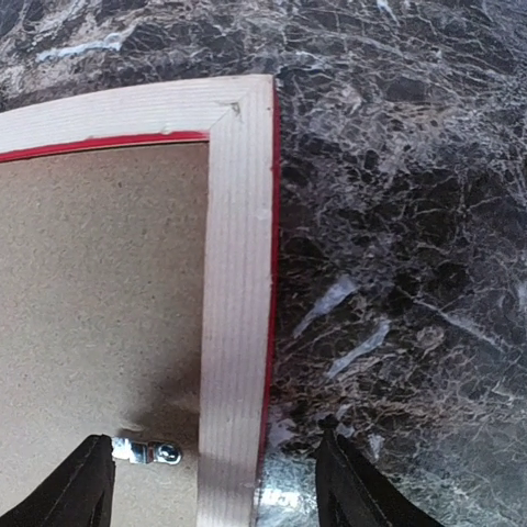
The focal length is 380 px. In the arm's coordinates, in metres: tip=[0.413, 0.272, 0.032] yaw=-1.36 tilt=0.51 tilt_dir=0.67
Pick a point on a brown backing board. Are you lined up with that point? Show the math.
Brown backing board: at (37, 307)
Spot straight below the gripper: (215, 454)
Offset right in the picture ≈ -0.065 m
Offset up in the picture ≈ 0.037 m
Picture right, in the arm's axes = (cos(yaw), sin(yaw)) = (cos(-1.36), sin(-1.36)) = (0.209, -0.978)
Picture up, in the arm's axes = (-sin(yaw), cos(yaw)) = (0.978, 0.209)
Move = offset right * picture right + offset up * picture up = -0.065 * (0.209, -0.978) + 0.037 * (0.978, 0.209) = (0.023, 0.071) m
New position = tip + move = (0.413, 0.272) + (0.023, 0.071) = (0.436, 0.343) m
Distance to move = sqrt(0.023^2 + 0.071^2) = 0.075 m
Lined up (within 0.02 m)? 0.075 >= 0.02, so no
